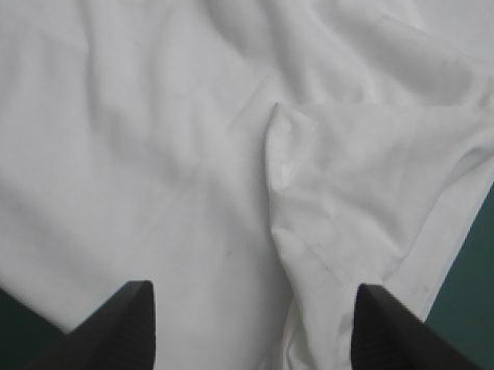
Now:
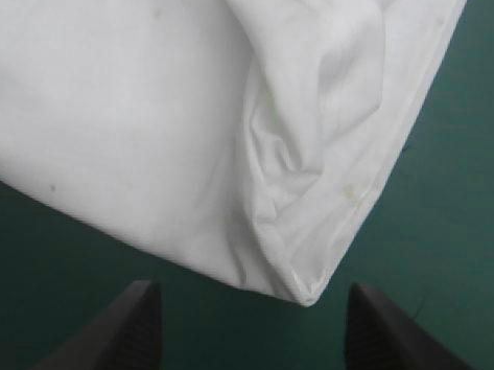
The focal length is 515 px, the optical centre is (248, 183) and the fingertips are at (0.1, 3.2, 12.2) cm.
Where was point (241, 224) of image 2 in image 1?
out of view
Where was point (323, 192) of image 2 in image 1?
out of view
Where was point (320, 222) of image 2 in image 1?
out of view
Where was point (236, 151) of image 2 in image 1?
[273, 365]
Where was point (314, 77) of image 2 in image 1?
[336, 330]
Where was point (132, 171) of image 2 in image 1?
[193, 368]
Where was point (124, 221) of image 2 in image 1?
out of view
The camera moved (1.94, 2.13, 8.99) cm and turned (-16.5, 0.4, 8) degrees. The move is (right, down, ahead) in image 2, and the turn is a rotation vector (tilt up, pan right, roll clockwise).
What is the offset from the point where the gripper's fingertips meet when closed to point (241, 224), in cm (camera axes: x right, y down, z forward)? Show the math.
In image 1: out of view, so can't triangulate
Depth by eye: about 20.7 cm
Right of the camera = (x - centre x) * depth / focal length = (241 - 248) * 20.7 / 515 = -0.3 cm
Down from the camera = (y - centre y) * depth / focal length = (224 - 183) * 20.7 / 515 = 1.6 cm
Offset = (right, down, depth) - fingertips = (-0.3, 1.6, 20.7) - (0.1, 3.2, 12.2) = (-0.4, -1.6, 8.5) cm
Between the fingers? no
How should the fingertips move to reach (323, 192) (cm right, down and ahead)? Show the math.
In image 1: out of view, so can't triangulate
Depth by eye: about 20.7 cm
Right of the camera = (x - centre x) * depth / focal length = (323 - 248) * 20.7 / 515 = 3.0 cm
Down from the camera = (y - centre y) * depth / focal length = (192 - 183) * 20.7 / 515 = 0.4 cm
Offset = (right, down, depth) - fingertips = (3.0, 0.4, 20.7) - (0.1, 3.2, 12.2) = (2.9, -2.8, 8.5) cm
Between the fingers? no
